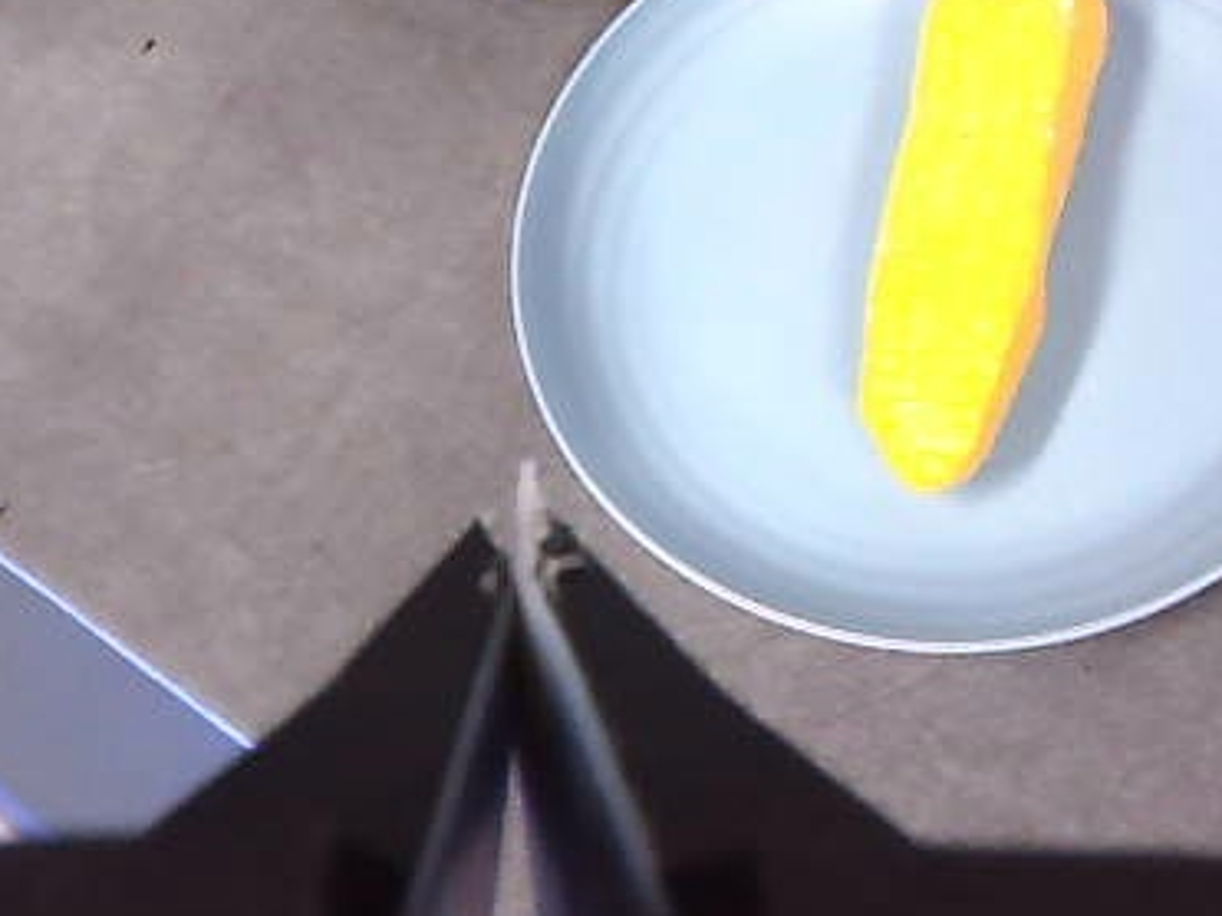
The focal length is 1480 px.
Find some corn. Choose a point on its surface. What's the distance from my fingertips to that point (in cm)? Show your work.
Where the fingertips would meet: pixel (532, 622), depth ≈ 12.3 cm
Corn: pixel (1016, 21), depth ≈ 33.6 cm
Ahead = object depth - fingertip depth = 33.6 - 12.3 = 21.3 cm
Right of the fingertips ≈ 11.1 cm
Down from the fingertips ≈ -8.5 cm
Distance = √(ahead² + right² + down²) = √(21.3² + 11.1² + (-8.5)²) = 25.5 cm
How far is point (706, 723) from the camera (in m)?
0.09
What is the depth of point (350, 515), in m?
0.38
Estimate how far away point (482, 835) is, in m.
0.11
